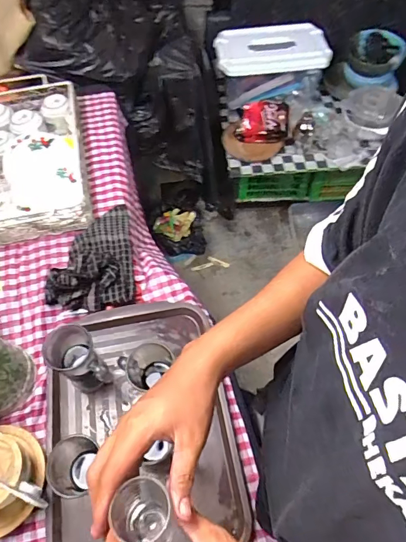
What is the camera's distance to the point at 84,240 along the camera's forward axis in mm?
846

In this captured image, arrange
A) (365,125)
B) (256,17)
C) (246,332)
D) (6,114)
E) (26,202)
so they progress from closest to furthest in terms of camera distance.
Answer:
(246,332) → (26,202) → (6,114) → (365,125) → (256,17)

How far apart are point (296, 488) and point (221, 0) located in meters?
1.746

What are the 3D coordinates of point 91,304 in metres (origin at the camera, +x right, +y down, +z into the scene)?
(-0.217, 0.064, 0.793)

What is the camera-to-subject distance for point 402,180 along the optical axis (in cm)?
28.2

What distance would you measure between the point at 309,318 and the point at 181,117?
1.051m

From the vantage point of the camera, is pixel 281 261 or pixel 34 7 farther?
pixel 281 261

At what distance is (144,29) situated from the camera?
4.078ft

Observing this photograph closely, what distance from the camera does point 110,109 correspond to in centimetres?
109.1

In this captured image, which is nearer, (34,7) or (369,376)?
(369,376)

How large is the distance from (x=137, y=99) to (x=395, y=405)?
1172 millimetres

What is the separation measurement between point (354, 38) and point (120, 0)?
0.966 meters

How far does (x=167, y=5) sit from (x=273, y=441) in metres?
1.540

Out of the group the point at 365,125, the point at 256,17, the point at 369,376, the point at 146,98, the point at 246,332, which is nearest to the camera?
the point at 369,376

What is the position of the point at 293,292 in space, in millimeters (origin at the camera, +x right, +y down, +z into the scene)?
(94, 23, 428)

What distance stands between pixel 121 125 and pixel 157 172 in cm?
38.3

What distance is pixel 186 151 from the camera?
1408mm

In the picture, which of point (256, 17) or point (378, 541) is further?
point (256, 17)

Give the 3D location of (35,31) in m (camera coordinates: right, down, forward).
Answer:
(-0.430, -0.615, 1.019)

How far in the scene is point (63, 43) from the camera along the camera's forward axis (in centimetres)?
101.6

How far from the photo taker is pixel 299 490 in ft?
1.179

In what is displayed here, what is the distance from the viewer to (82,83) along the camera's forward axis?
42.54 inches

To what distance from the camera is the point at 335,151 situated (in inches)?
57.86
